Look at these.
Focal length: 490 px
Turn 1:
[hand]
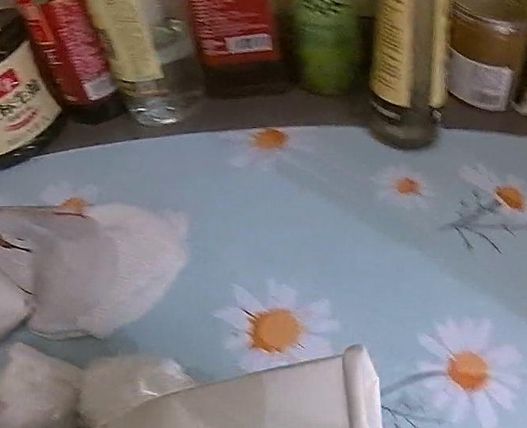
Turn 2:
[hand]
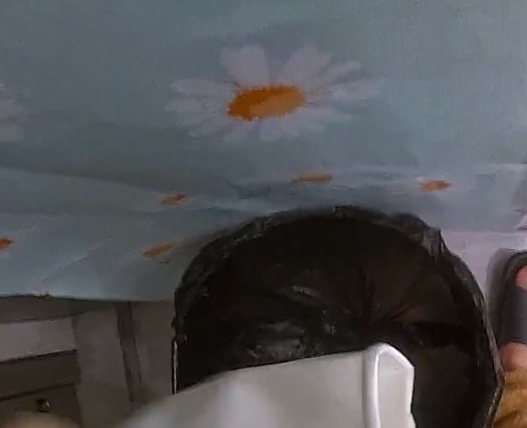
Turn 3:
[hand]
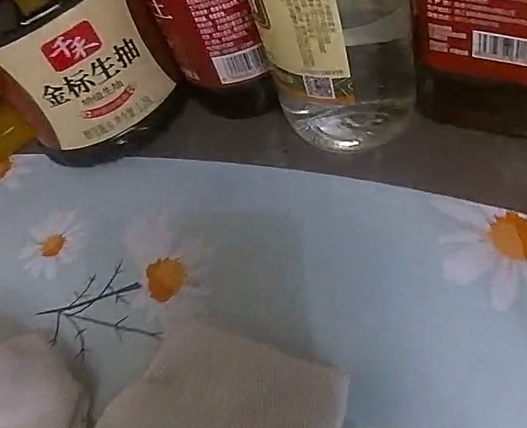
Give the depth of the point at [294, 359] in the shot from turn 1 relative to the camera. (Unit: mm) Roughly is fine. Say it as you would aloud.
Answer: Two hundred forty-two millimetres.
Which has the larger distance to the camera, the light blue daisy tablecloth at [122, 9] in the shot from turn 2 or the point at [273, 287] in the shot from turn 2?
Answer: The point at [273, 287] in the shot from turn 2.
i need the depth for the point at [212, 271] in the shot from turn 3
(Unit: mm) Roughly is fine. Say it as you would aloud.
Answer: Two hundred five millimetres.
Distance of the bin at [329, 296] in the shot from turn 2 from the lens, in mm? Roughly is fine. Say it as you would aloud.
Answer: Four hundred thirty millimetres.
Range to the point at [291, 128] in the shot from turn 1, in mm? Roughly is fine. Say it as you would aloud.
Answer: Three hundred sixty-four millimetres.
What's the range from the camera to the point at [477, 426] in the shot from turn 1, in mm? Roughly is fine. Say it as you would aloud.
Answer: Two hundred nine millimetres.
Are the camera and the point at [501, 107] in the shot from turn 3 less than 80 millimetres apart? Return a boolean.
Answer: False
